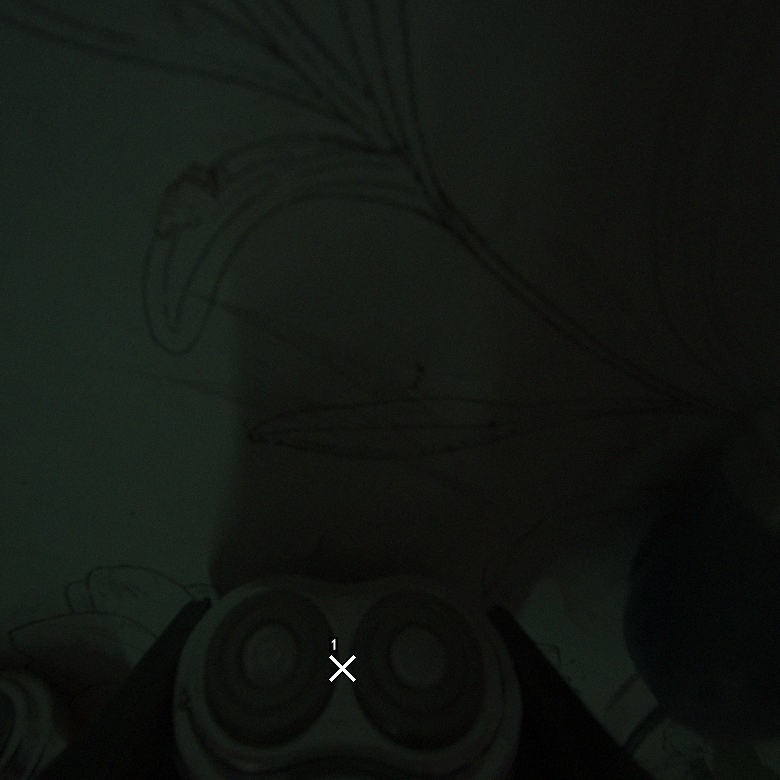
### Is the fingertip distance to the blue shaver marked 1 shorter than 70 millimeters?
yes

